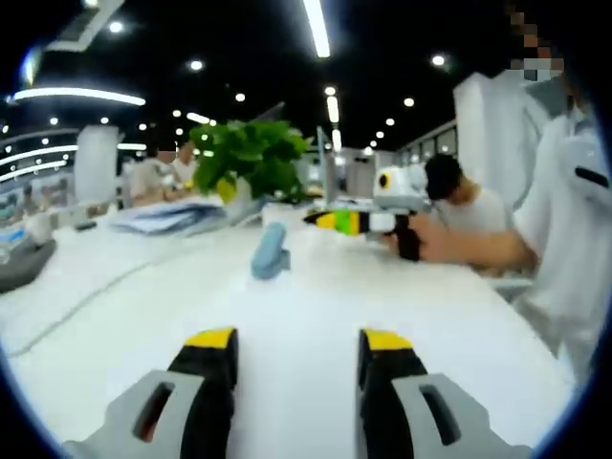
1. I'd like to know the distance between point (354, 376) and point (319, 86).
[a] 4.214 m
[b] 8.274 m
[a] 4.214 m
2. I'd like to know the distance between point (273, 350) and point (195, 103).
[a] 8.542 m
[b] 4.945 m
[b] 4.945 m
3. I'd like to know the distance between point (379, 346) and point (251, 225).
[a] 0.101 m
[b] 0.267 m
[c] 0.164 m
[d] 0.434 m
[d] 0.434 m
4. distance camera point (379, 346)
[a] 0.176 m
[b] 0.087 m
[b] 0.087 m
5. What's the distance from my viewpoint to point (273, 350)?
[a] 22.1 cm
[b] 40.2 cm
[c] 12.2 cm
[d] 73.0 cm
[c] 12.2 cm
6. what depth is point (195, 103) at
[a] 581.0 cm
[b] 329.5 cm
[b] 329.5 cm
